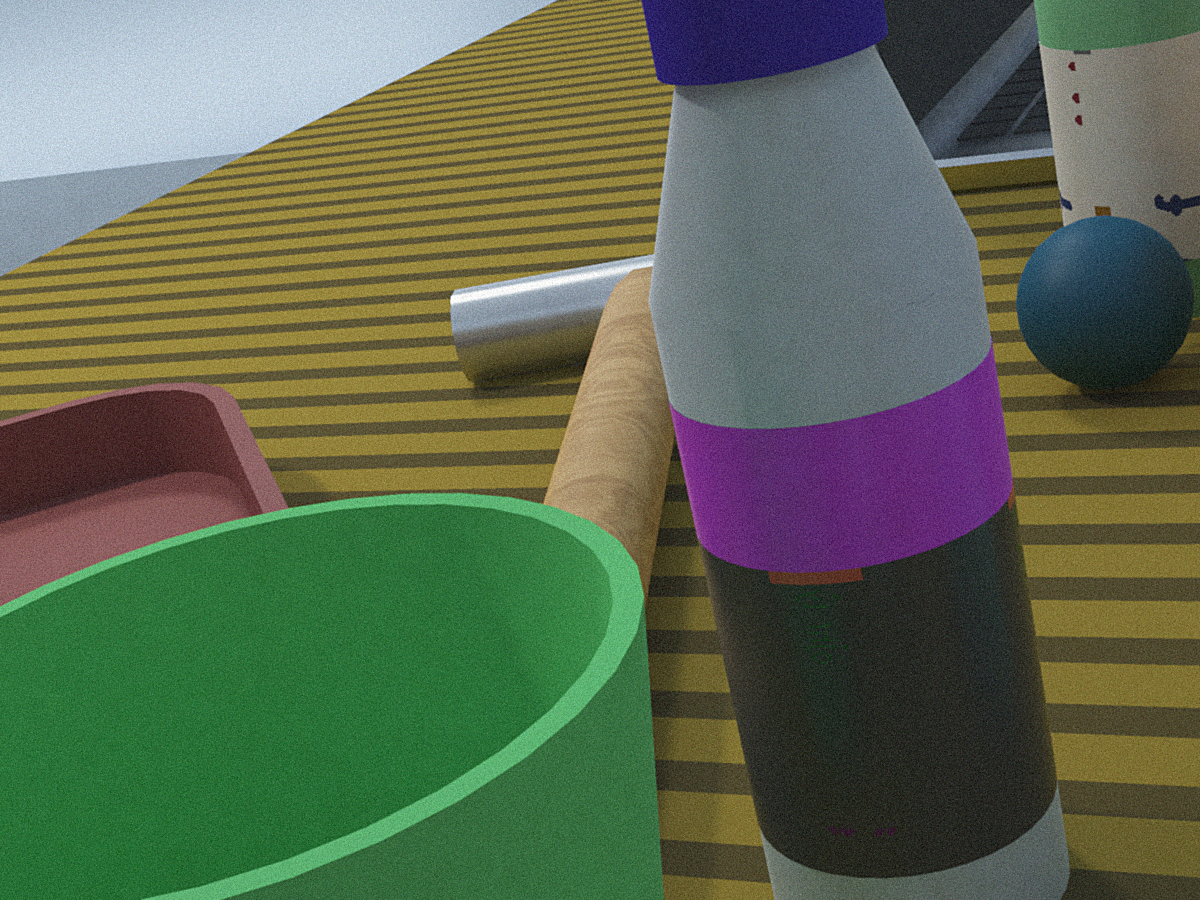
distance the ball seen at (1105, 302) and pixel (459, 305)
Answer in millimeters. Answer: The vector from the ball seen at (1105, 302) to pixel (459, 305) has a length of 192 mm.
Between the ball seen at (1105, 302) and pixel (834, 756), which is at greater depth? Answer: Of the ball seen at (1105, 302) and pixel (834, 756), the one farther from the camera is the ball seen at (1105, 302).
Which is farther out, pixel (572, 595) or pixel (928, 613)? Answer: As for pixel (572, 595) and pixel (928, 613), the farther away is pixel (928, 613).
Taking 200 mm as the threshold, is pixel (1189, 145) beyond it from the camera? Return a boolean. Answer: True
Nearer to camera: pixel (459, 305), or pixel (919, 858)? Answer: Of pixel (459, 305) and pixel (919, 858), the camera is closer to pixel (919, 858).
